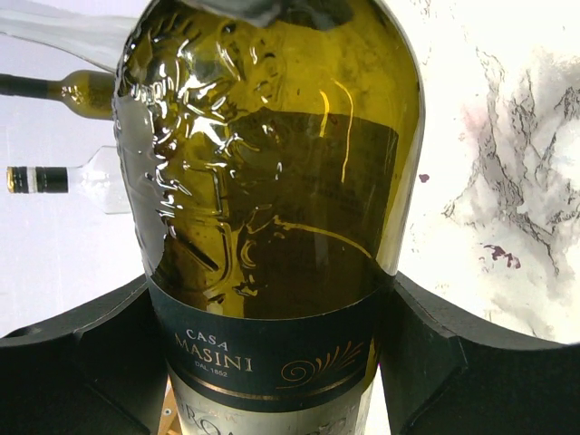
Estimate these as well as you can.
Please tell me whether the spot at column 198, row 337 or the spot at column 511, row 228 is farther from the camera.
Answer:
the spot at column 511, row 228
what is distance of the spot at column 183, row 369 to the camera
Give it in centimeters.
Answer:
~9.0 centimetres
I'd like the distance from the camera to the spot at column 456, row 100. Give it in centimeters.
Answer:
~25.9 centimetres
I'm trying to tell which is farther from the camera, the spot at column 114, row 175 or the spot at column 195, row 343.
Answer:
the spot at column 114, row 175
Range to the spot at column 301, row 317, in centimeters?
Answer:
~7.6 centimetres
